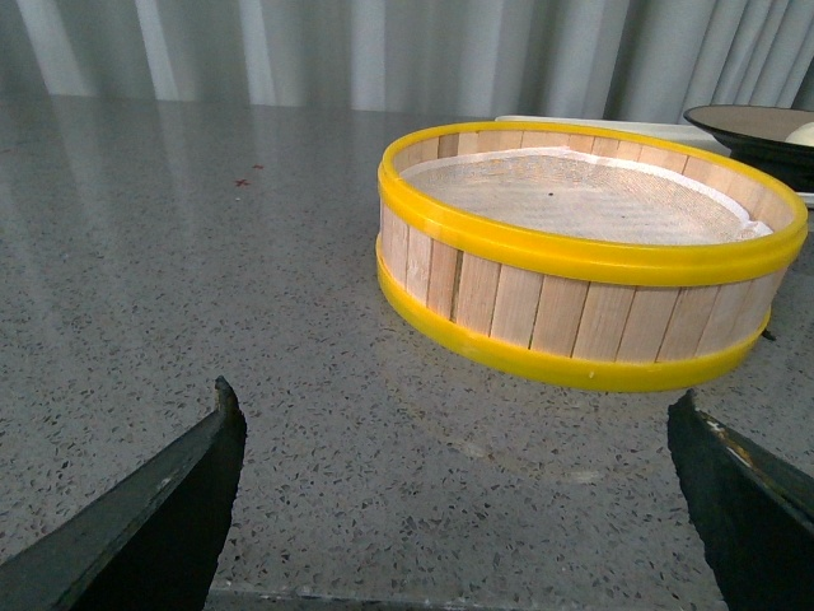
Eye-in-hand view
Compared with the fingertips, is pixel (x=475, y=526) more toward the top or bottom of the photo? Pixel (x=475, y=526) is nearer the bottom of the photo than the fingertips.
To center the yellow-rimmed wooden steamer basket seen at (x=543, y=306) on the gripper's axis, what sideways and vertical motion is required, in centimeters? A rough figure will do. The gripper should go 5cm to the right and 3cm down.
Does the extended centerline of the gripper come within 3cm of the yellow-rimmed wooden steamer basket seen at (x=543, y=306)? no
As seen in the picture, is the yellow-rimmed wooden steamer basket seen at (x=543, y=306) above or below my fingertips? The yellow-rimmed wooden steamer basket seen at (x=543, y=306) appears above the fingertips in the picture.
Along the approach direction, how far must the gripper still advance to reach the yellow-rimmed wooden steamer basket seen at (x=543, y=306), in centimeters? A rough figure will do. Something like 10cm.
